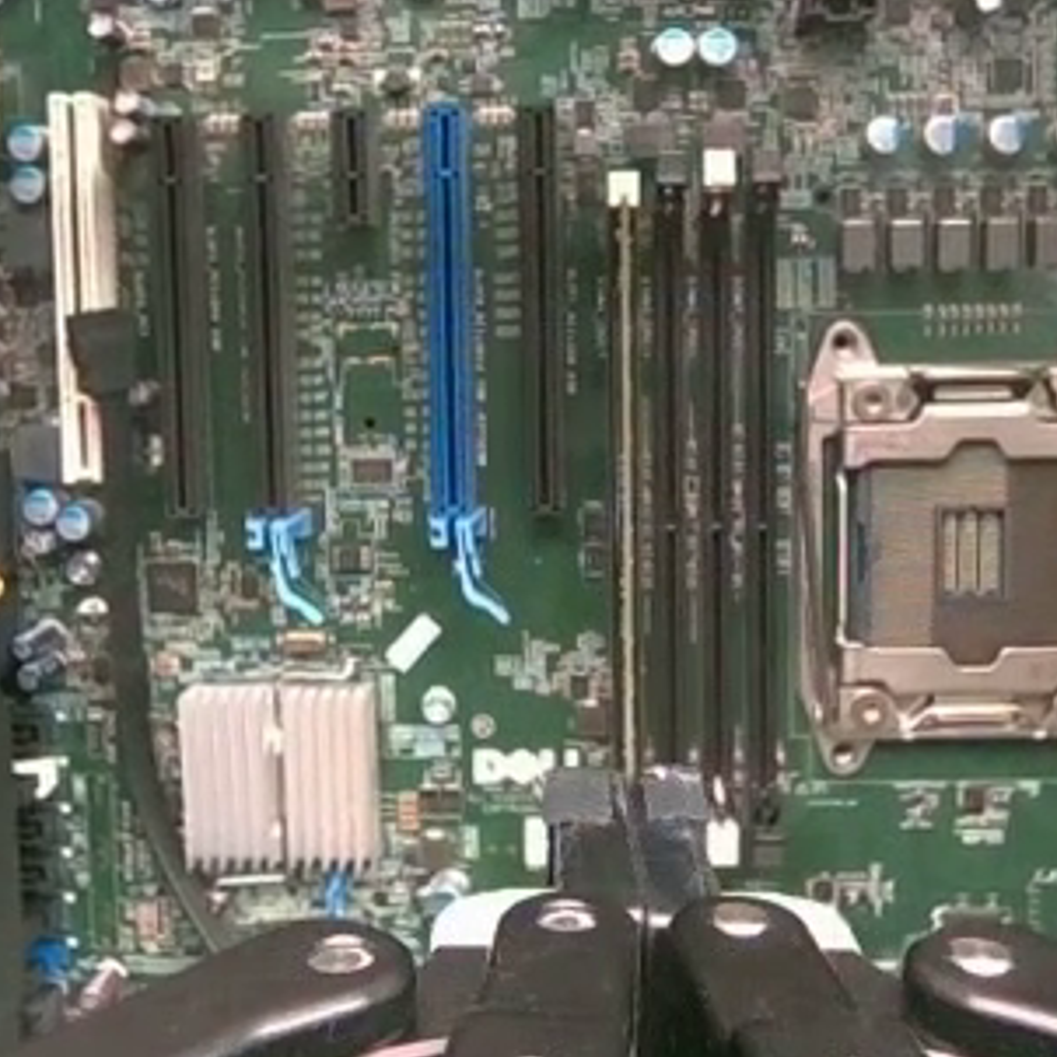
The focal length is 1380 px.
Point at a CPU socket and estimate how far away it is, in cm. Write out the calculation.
Pixel: (967, 568)
Opposite edges: (971, 365), (971, 740)
Size in pixels = 740 - 365 = 375 px
Real size ~ 8.5 cm
Depth = focal length * real size / size in pixels = 1380 * 8.5 / 375 = 31.3 cm
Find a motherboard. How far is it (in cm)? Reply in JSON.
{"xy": [803, 369], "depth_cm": 31.2}
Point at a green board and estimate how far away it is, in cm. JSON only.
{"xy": [288, 19], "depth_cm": 31.2}
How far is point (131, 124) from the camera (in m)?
0.30
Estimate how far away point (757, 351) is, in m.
0.31
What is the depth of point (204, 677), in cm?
32.5
